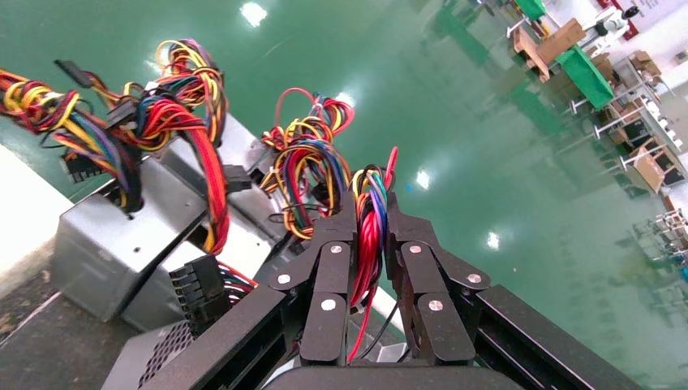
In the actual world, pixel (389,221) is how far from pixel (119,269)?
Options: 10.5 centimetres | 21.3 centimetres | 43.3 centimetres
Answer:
21.3 centimetres
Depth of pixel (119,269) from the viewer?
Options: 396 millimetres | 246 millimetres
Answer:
246 millimetres
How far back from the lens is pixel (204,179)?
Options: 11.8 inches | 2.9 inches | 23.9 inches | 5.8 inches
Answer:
11.8 inches
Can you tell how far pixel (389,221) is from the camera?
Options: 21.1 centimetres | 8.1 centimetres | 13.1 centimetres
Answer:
13.1 centimetres
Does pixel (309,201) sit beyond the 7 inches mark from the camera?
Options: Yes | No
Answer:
Yes
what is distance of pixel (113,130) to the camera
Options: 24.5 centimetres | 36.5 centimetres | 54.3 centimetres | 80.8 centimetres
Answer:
24.5 centimetres
